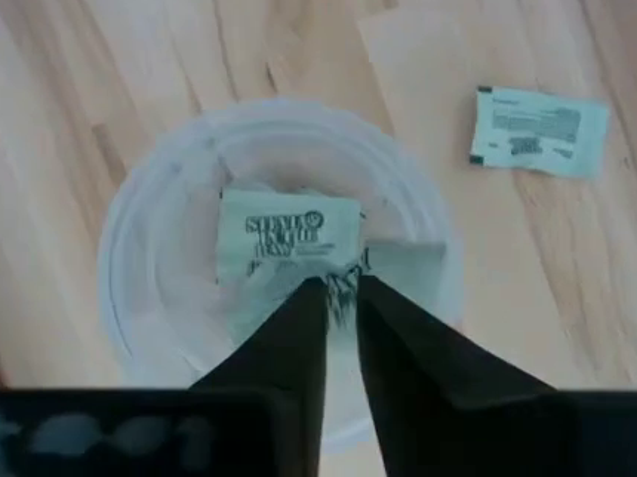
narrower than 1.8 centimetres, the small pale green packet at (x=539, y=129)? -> no
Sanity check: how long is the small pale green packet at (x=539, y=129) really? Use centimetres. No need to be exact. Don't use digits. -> six centimetres
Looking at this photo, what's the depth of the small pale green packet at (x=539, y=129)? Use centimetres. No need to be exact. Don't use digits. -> twenty-two centimetres
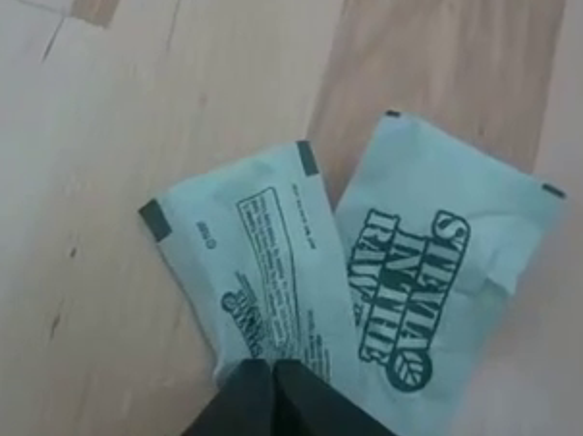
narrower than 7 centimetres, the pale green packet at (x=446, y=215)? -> yes
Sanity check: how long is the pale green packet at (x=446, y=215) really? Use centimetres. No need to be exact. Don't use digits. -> five centimetres
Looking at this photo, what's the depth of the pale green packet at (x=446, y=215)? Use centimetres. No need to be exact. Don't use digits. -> eleven centimetres
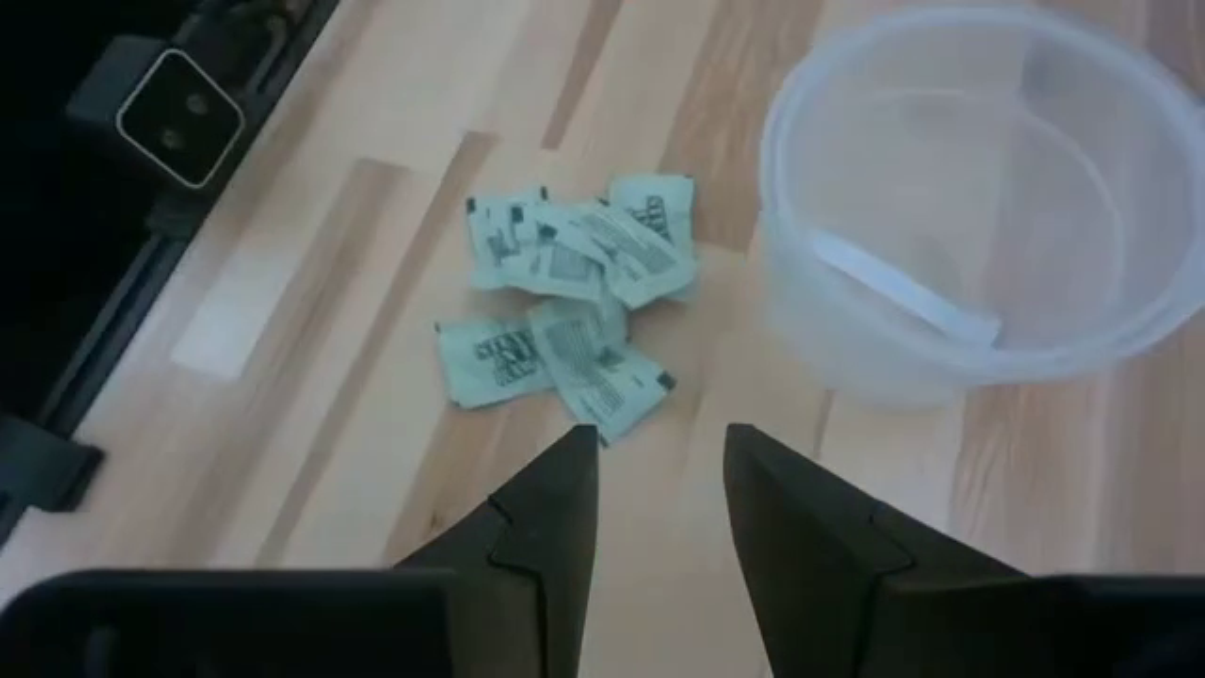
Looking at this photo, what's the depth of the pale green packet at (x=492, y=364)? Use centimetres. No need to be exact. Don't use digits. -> twenty-three centimetres
